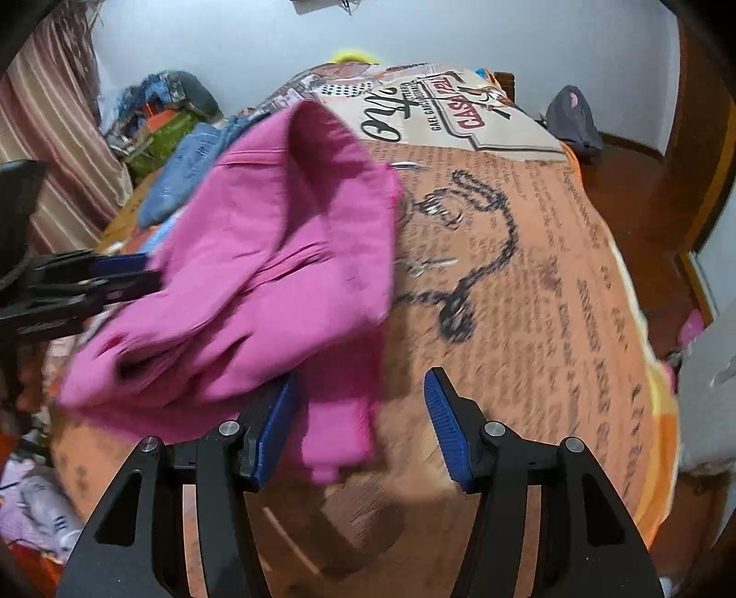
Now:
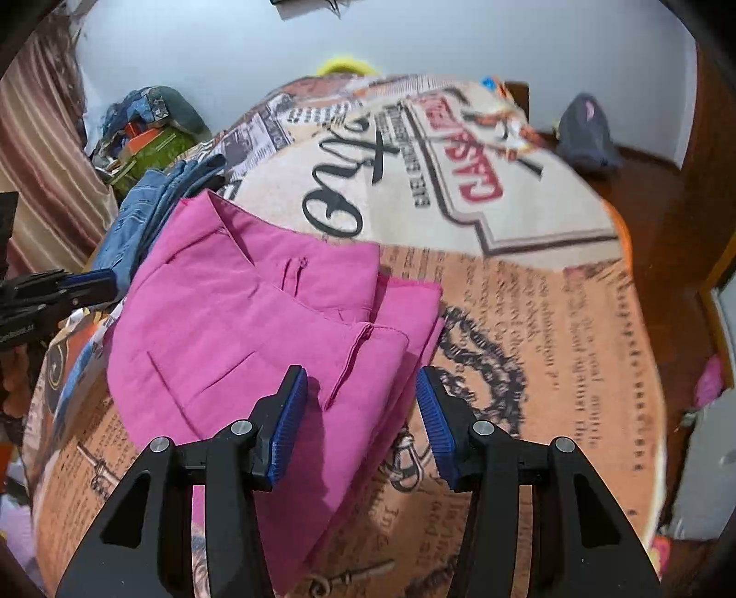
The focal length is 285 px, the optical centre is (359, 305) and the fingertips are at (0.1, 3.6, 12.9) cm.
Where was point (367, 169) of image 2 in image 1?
[400, 111]
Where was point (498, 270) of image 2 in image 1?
[484, 156]
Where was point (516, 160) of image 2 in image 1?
[493, 110]
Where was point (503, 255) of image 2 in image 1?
[486, 150]
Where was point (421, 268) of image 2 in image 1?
[439, 154]
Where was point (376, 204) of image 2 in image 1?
[408, 128]
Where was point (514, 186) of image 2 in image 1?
[492, 121]
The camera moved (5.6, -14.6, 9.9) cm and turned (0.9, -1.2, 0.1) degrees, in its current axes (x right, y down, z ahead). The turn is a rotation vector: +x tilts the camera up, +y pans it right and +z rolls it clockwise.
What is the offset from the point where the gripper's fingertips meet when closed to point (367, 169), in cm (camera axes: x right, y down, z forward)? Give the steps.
Same point in image 1: (400, 111)
Lens distortion: too large to triangulate
Estimated depth ≈ 23.3 cm
Right of the camera ≈ 0.7 cm
Down from the camera ≈ -12.0 cm
From the fingertips = (right, down, depth) - fingertips = (0.7, -12.0, 23.3) - (0.1, 3.6, 12.9) = (0.6, -15.6, 10.4) cm
Between the fingers? no
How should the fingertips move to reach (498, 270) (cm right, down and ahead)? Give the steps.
Same point in image 1: (484, 156)
Lens distortion: too large to triangulate
Estimated depth ≈ 17.8 cm
Right of the camera ≈ 9.5 cm
Down from the camera ≈ -2.4 cm
From the fingertips = (right, down, depth) - fingertips = (9.5, -2.4, 17.8) - (0.1, 3.6, 12.9) = (9.4, -6.0, 4.9) cm
Between the fingers? no
